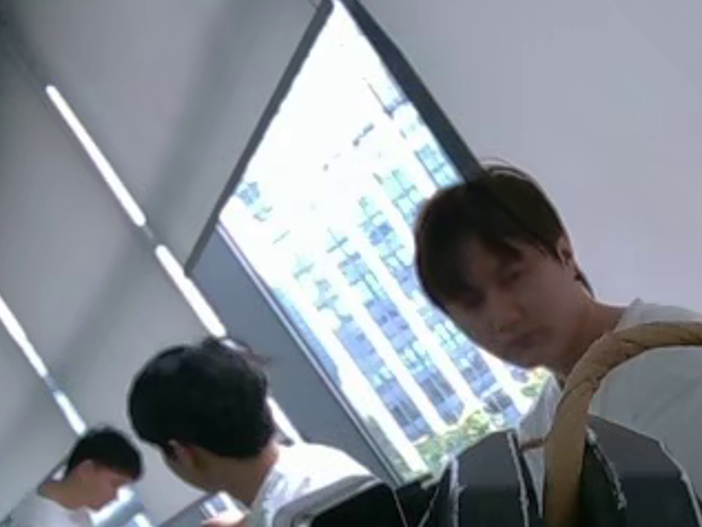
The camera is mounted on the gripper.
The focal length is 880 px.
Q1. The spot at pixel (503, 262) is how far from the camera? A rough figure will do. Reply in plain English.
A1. The estimated depth of the spot at pixel (503, 262) from the camera is 902mm.

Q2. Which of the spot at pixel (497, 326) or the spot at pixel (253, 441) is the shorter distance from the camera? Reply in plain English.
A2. From the camera's viewpoint, the closer of the spot at pixel (497, 326) and the spot at pixel (253, 441) is the spot at pixel (497, 326).

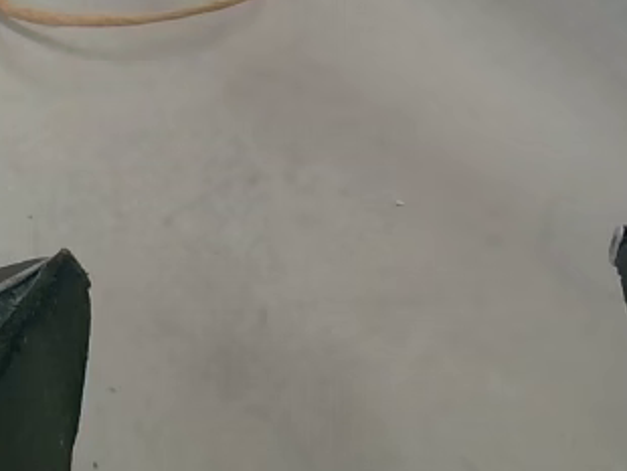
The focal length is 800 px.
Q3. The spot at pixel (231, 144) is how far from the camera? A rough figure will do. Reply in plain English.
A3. The estimated depth of the spot at pixel (231, 144) from the camera is 177mm.

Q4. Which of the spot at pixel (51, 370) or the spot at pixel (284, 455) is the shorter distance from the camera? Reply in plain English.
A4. From the camera's viewpoint, the closer of the spot at pixel (51, 370) and the spot at pixel (284, 455) is the spot at pixel (51, 370).

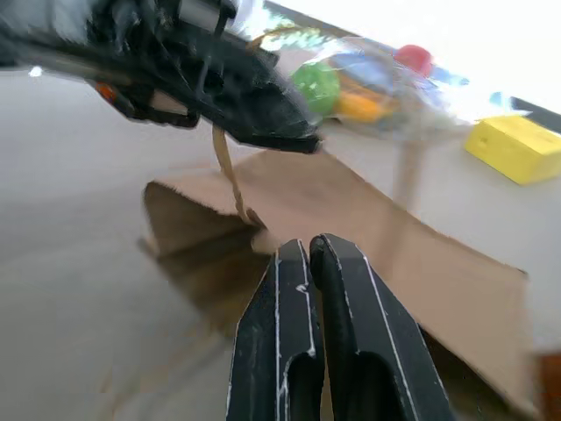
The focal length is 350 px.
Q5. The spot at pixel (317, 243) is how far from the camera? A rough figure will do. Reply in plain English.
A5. The estimated depth of the spot at pixel (317, 243) from the camera is 91mm.

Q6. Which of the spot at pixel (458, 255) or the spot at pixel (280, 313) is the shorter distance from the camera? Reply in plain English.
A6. From the camera's viewpoint, the closer of the spot at pixel (458, 255) and the spot at pixel (280, 313) is the spot at pixel (280, 313).

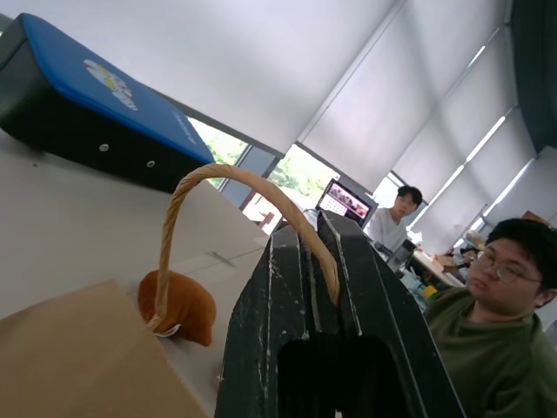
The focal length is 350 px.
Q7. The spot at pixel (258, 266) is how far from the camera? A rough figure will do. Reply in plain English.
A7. The estimated depth of the spot at pixel (258, 266) from the camera is 72mm.

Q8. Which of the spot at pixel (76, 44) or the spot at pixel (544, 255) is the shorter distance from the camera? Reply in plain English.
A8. From the camera's viewpoint, the closer of the spot at pixel (76, 44) and the spot at pixel (544, 255) is the spot at pixel (76, 44).

